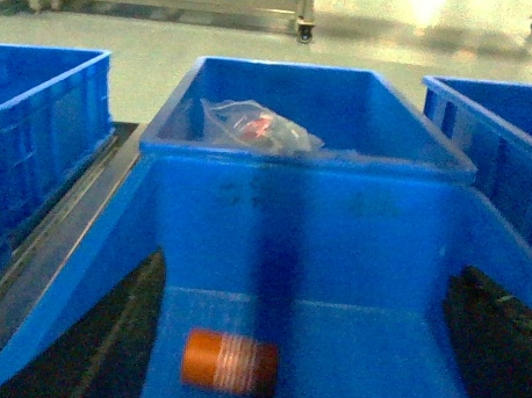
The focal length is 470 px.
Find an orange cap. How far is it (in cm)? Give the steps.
Pixel: (230, 362)
Edges: (182, 356), (276, 372)
Apparent size = √((276 − 182)² + (372 − 356)²) = 95 px
Actual size ≈ 8.1 cm
Depth = focal length × actual size ÷ apparent size = 470 × 8.1 ÷ 95 = 40.1 cm
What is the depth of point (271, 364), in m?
0.400
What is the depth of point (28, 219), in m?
0.603
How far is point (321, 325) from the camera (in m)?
0.481
